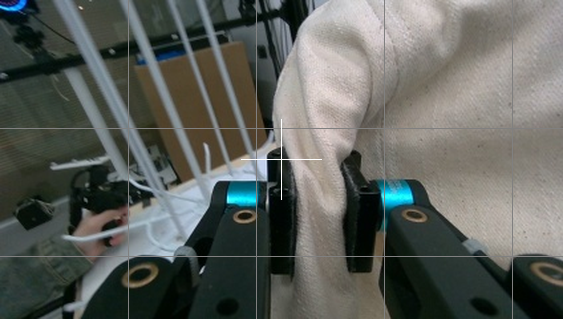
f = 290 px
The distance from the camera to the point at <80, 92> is 2.0m.
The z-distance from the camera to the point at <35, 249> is 0.5m.
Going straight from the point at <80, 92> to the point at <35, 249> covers 2.0m.
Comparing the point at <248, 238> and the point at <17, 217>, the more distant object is the point at <17, 217>.
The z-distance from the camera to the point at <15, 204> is 2.4m.
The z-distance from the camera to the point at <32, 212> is 2.3m.
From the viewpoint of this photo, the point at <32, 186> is 2.4m away.
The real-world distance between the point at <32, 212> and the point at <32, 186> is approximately 0.3m.
